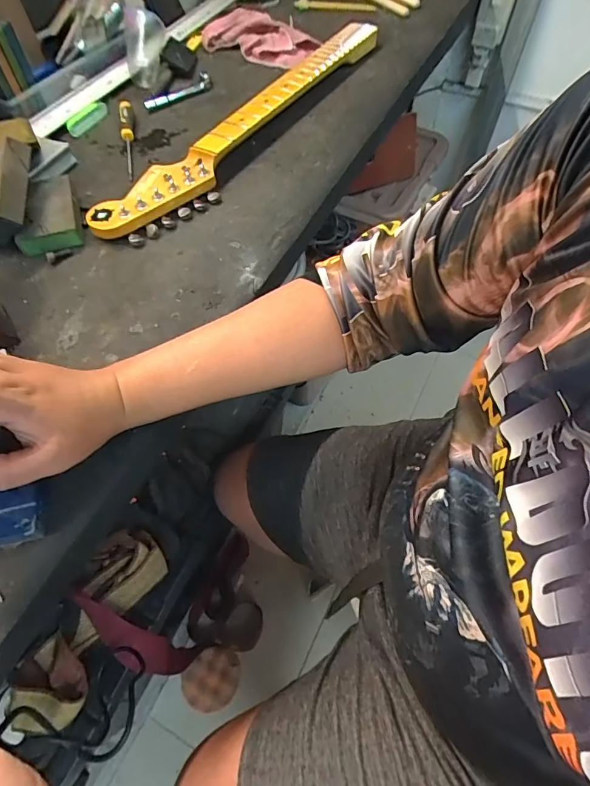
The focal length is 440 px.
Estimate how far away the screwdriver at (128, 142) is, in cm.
62.7
